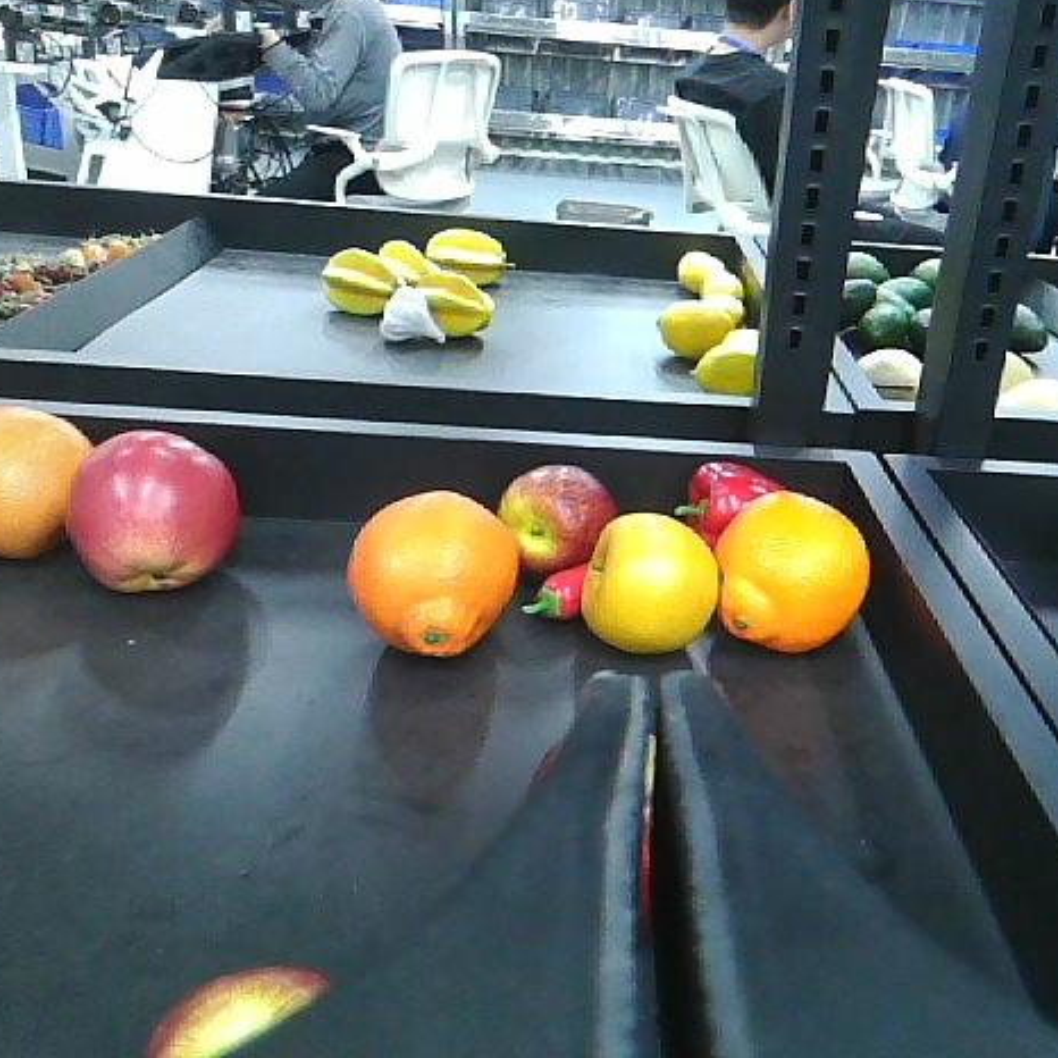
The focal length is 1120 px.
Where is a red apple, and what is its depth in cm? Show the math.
Pixel: (153, 507)
Edge pixels: (153, 432), (153, 589)
Apparent span = 589 - 432 = 157 px
Physical span ≈ 9.5 cm
Depth = focal length · physical span / apparent span = 1120 · 9.5 / 157 = 67.8 cm
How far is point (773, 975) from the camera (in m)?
0.07
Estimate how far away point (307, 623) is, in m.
0.69
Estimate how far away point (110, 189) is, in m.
1.53
